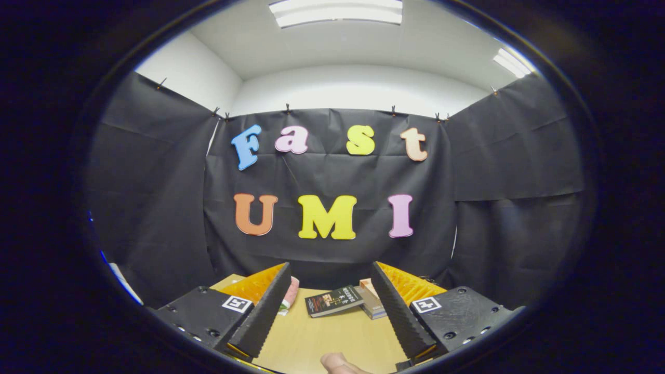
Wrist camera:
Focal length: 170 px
Operator: Say the depth of the dark-covered book located at 333,301. Measure in metres.
Robot: 0.597
Operator: camera to point 427,135 distance pls
Measure in metres.
Robot: 1.177
Operator: Which would the camera see as farther away: point 365,73 or point 419,203?
Robot: point 365,73
